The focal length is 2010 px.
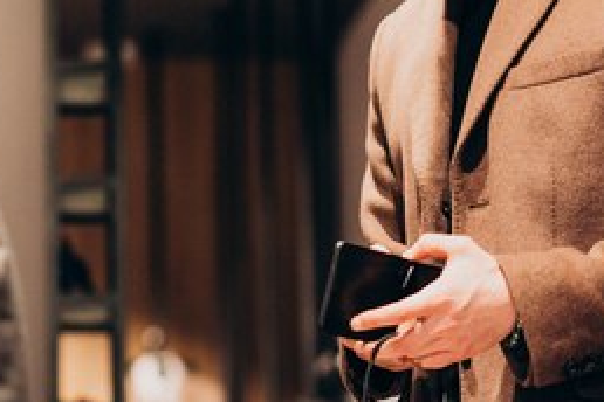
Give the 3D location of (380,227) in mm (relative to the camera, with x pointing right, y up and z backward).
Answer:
(86, -30, -2218)

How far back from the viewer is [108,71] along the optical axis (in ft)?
16.2

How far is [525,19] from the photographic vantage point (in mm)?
1961

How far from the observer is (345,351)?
2085 millimetres

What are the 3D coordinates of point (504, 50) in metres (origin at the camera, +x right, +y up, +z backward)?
(0.20, 0.15, -1.96)

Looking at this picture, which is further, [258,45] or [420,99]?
[258,45]

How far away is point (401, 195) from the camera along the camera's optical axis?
222 cm

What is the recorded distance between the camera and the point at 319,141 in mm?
9050

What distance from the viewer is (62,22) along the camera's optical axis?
10.5 metres

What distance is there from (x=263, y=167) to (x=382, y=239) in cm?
871

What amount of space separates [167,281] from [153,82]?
1139 millimetres

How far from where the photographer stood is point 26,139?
484 cm

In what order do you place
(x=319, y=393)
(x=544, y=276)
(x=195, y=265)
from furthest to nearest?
(x=195, y=265) → (x=319, y=393) → (x=544, y=276)

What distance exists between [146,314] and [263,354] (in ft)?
2.62

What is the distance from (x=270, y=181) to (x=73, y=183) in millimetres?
5542

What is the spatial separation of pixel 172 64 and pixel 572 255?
9896mm

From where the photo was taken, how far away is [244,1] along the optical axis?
10.3 m

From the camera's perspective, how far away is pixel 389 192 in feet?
7.30

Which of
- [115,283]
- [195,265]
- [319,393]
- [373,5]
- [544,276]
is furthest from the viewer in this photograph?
[195,265]

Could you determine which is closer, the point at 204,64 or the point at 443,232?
the point at 443,232

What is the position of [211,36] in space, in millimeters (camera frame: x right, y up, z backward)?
(-502, 920, -11204)

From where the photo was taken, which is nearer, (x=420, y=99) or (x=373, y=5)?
(x=420, y=99)

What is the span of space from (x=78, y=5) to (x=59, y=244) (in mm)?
5485
